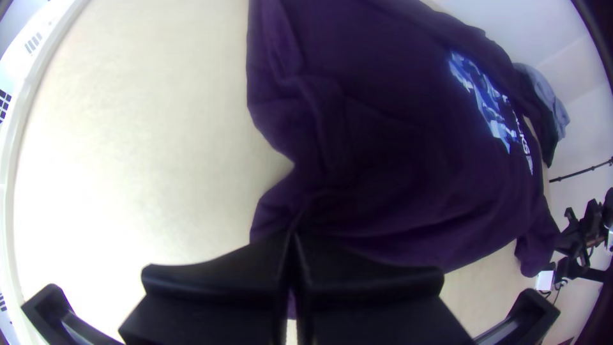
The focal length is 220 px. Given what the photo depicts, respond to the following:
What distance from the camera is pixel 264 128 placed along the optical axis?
0.132 m

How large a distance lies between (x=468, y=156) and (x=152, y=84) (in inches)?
11.21

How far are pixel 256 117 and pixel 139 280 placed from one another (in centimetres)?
12.6

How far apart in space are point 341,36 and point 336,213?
0.490ft

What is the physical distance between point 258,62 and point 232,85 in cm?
2.5

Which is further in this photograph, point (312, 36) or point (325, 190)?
point (312, 36)

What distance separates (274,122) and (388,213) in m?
0.098

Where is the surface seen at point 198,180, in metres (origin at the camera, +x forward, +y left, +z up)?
(0.119, 0.053, -0.002)

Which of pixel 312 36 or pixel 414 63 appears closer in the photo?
pixel 312 36

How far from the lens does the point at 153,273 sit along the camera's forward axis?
0.122 ft

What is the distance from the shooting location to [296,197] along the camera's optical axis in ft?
0.410

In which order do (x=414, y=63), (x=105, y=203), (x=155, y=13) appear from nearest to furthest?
(x=105, y=203)
(x=155, y=13)
(x=414, y=63)

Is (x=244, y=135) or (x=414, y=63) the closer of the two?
(x=244, y=135)

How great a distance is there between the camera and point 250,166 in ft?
0.418

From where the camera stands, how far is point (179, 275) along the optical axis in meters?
0.039

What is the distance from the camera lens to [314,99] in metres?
0.136

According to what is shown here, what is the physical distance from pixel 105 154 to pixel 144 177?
3.7cm

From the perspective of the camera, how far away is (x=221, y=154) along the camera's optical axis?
0.408 feet

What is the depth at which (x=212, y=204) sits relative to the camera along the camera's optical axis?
11.8 centimetres

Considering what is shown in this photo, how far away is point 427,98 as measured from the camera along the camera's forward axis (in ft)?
0.564

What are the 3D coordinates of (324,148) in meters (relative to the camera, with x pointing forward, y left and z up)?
(0.134, -0.020, 0.017)

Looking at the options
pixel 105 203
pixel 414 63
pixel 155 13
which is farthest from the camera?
pixel 414 63

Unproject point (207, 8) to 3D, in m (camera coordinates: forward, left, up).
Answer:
(0.145, 0.075, 0.151)
